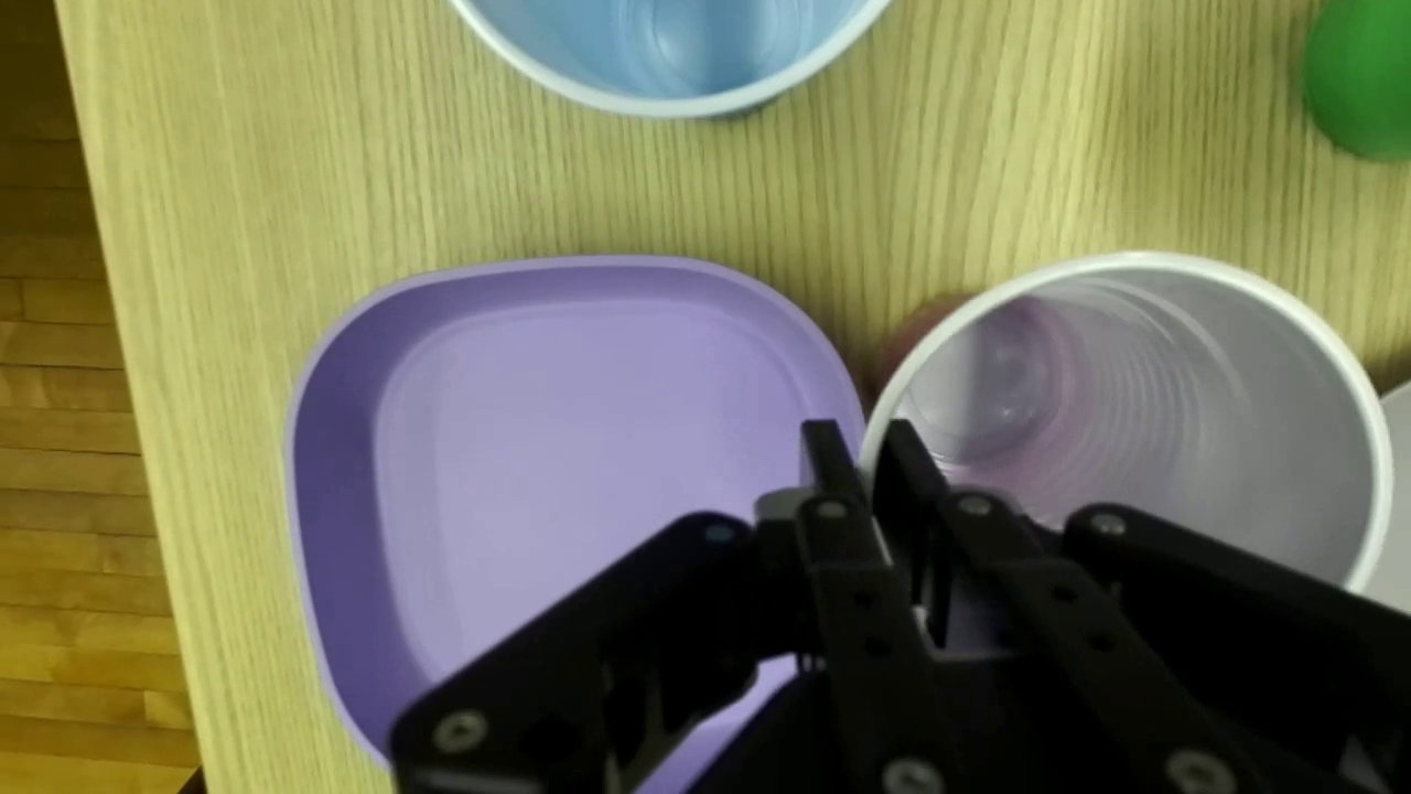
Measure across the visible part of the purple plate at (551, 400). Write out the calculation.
True size ≈ 17.6 cm
Edge pixels: (301, 578), (752, 280)
Size in pixels = √((752 - 301)² + (578 - 280)²) = 541 px
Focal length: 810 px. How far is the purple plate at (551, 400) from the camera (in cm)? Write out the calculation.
Distance from the camera = focal length × true size / size in pixels = 810 × 17.6 / 541 = 26.4 cm
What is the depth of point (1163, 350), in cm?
21.2
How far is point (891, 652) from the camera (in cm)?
9.0
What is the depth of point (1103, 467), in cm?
23.5
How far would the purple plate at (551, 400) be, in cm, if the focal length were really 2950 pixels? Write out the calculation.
Distance from the camera = focal length × true size / size in pixels = 2950 × 17.6 / 541 = 96.0 cm
